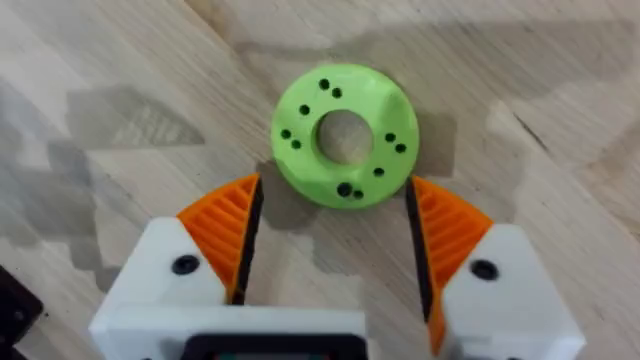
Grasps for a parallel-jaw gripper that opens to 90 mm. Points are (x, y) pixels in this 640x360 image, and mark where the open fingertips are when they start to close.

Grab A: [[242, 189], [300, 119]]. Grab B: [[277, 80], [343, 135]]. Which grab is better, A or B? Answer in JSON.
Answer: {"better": "B", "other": "finger_hits_object"}

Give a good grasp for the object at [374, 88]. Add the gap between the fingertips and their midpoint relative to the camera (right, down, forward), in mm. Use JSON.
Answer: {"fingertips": [[385, 207], [395, 63]], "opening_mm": 90, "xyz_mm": [41, -22, 226]}

